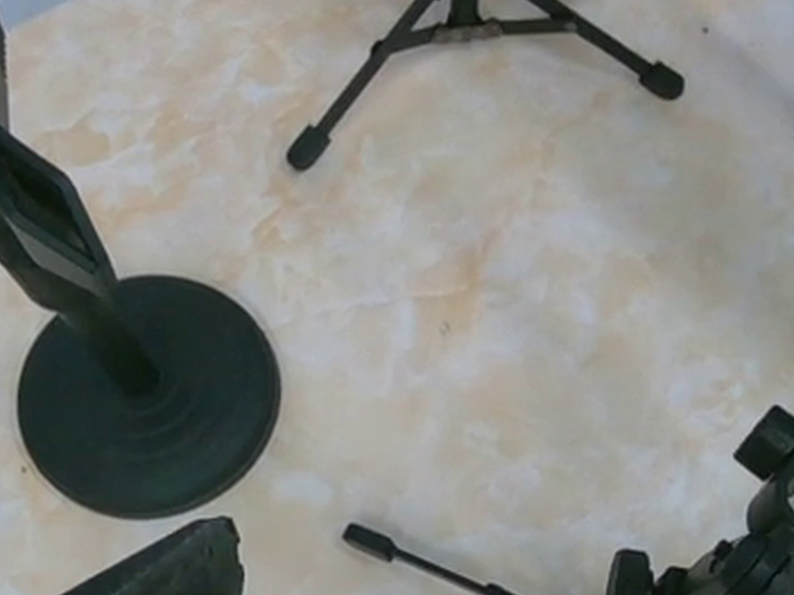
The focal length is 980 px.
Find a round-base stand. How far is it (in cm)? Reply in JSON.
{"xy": [145, 453], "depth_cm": 40.4}
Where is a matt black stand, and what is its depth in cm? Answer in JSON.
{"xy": [152, 385], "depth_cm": 40.8}
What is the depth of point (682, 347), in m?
0.454
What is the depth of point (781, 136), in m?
0.497
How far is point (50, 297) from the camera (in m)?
0.315
